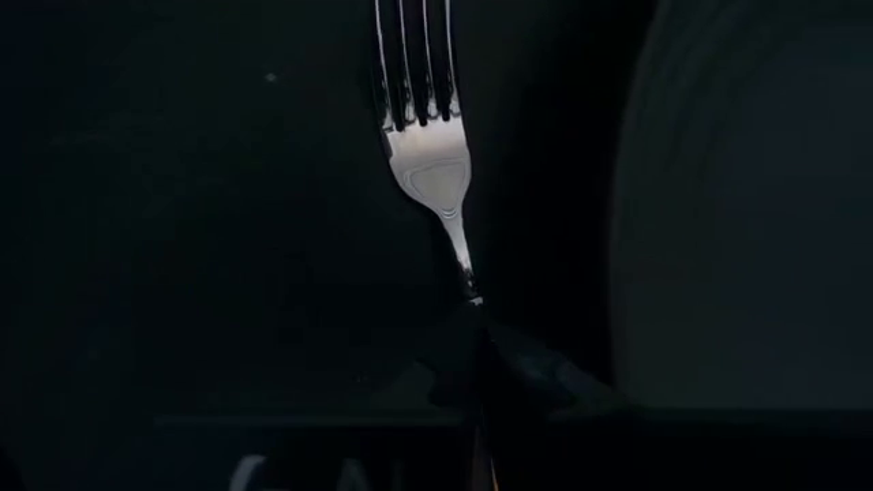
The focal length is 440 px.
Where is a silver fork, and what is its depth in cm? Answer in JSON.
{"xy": [428, 154], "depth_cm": 11.4}
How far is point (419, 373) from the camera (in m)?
0.069
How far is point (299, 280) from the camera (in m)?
0.110
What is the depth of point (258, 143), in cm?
10.4
